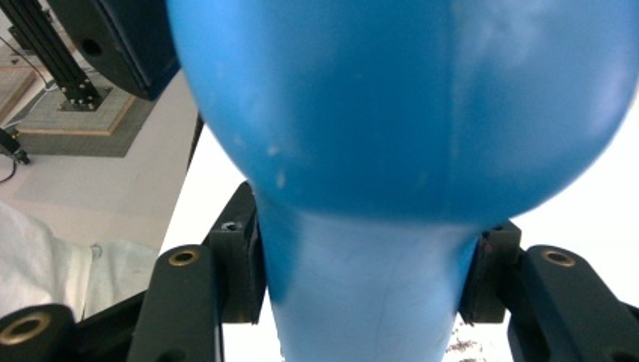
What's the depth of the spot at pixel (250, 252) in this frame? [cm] about 7.5 cm
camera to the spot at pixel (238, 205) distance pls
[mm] about 85 mm
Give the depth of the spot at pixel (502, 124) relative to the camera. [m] about 0.040 m
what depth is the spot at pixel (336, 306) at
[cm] about 6.7 cm
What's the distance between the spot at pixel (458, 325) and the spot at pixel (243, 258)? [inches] about 8.6 in
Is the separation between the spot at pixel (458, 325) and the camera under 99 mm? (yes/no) no
